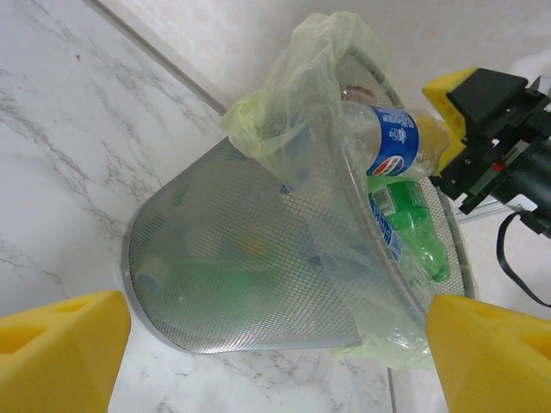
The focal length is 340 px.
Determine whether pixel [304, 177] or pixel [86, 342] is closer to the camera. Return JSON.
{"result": "pixel [86, 342]"}
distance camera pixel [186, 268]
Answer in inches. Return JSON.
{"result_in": 11.3}
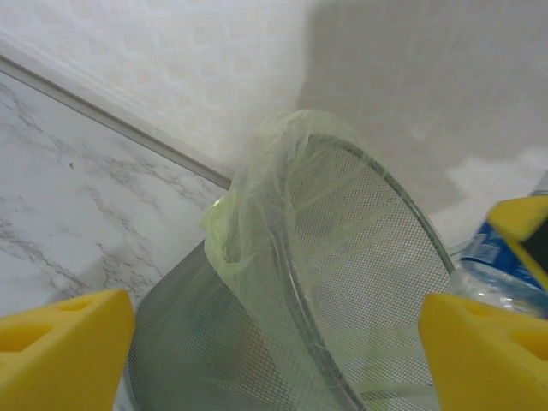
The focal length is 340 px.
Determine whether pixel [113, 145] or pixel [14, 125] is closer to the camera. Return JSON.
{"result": "pixel [14, 125]"}
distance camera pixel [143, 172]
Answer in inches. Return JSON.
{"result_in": 19.6}
